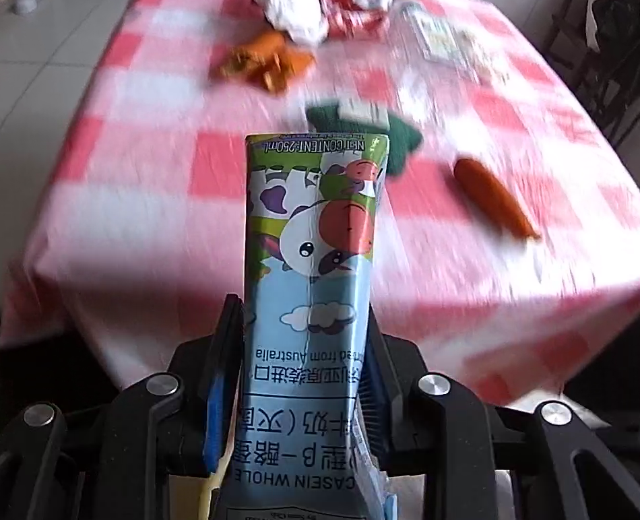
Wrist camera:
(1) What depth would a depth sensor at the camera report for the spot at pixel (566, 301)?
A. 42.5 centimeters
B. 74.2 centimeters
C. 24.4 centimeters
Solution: C
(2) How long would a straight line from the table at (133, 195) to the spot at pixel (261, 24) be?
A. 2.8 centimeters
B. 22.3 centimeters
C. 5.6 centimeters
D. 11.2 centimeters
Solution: B
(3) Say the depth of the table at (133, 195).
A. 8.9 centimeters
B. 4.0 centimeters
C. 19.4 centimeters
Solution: C
